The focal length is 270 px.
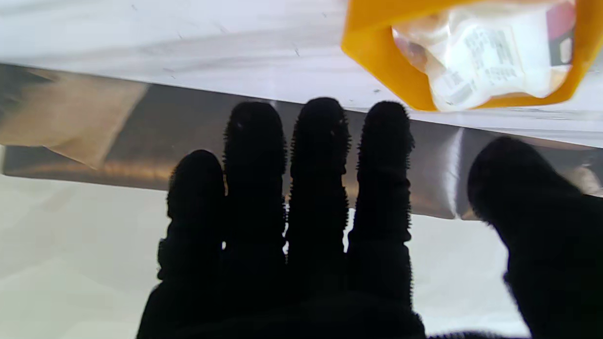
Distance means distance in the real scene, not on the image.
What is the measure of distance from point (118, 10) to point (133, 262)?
340 millimetres

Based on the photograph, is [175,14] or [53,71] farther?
[53,71]

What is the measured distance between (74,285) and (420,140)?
634 millimetres

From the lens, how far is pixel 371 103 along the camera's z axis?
44.6cm

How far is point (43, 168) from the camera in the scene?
1.263ft

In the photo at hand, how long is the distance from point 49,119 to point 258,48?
13.98 inches

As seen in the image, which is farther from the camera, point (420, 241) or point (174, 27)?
point (420, 241)

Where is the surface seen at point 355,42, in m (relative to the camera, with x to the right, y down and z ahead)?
(0.031, -0.074, 0.154)

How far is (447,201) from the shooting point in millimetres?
543

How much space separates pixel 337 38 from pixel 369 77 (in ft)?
0.33

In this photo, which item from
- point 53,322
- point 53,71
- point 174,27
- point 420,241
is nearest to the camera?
point 174,27

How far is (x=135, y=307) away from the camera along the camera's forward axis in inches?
15.41

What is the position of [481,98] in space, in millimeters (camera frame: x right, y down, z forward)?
(138, -54, 204)

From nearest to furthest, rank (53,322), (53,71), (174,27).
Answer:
(174,27)
(53,322)
(53,71)

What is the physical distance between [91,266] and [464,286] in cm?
66.4

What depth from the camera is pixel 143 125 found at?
0.43 metres

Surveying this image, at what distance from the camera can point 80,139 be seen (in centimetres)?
40.1

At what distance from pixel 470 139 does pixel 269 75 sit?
456mm

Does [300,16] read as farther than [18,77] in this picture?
No

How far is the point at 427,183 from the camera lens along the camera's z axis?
0.53 metres

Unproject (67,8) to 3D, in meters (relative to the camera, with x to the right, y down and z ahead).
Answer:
(-0.209, -0.145, 0.232)

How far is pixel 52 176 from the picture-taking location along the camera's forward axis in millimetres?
387

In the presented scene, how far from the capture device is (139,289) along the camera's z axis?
0.40m
